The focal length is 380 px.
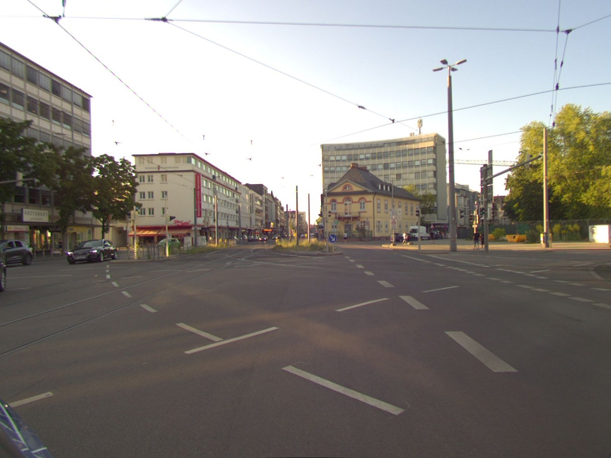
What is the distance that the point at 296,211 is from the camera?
132 feet

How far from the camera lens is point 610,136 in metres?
61.8

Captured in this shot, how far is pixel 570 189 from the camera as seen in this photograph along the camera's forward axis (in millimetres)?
61606

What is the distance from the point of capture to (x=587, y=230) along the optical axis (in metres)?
44.7

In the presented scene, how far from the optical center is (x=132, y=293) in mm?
10279

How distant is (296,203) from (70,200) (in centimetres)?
2270

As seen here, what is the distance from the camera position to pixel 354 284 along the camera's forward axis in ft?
34.2

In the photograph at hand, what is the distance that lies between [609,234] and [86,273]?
152 ft

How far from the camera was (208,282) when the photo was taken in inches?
475

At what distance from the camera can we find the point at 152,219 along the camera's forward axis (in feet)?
220

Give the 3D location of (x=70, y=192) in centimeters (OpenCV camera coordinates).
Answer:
(-2246, -335, 3668)

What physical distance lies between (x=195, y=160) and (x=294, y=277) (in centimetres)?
6141

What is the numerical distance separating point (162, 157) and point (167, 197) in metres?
6.77

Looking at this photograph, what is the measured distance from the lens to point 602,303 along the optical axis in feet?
23.1

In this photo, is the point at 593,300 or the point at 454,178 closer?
the point at 593,300

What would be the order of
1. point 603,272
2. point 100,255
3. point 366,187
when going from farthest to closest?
point 366,187
point 100,255
point 603,272

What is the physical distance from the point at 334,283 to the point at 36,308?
715cm

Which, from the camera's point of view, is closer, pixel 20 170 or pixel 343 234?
pixel 20 170

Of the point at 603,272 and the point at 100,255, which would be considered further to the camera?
the point at 100,255

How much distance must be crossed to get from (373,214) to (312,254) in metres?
45.9

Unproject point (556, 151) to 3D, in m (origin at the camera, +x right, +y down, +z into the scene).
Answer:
(42.14, -12.70, 63.46)

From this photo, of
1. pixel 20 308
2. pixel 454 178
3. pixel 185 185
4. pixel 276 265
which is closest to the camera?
pixel 20 308

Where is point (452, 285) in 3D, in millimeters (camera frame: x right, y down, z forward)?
(3854, 1431, 9930)
